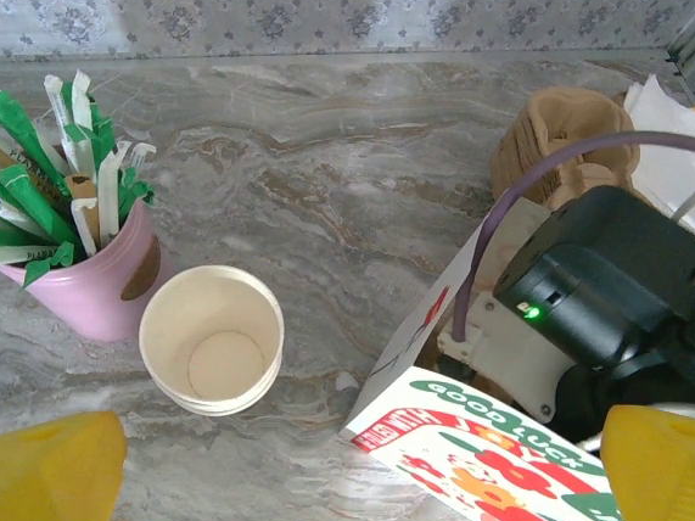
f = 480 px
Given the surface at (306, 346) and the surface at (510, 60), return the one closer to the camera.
the surface at (306, 346)

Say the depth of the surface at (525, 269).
approx. 194 mm

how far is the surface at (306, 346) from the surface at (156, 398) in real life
approx. 141 mm

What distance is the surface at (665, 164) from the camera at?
approx. 559 mm

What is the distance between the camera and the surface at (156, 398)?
approx. 426 mm

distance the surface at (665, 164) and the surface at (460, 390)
approx. 506 mm

